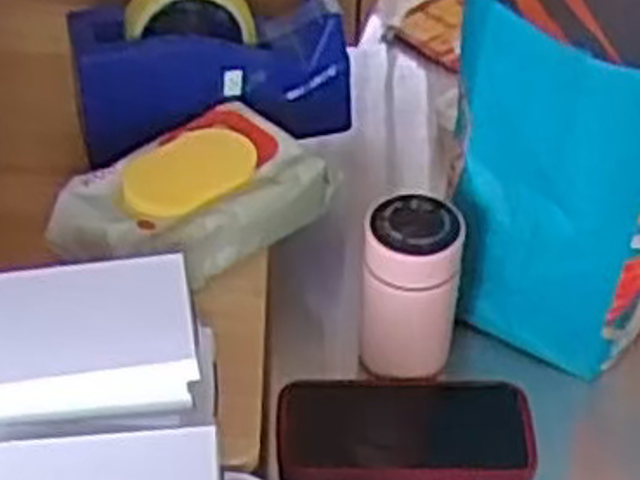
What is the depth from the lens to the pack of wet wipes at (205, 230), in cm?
79.3
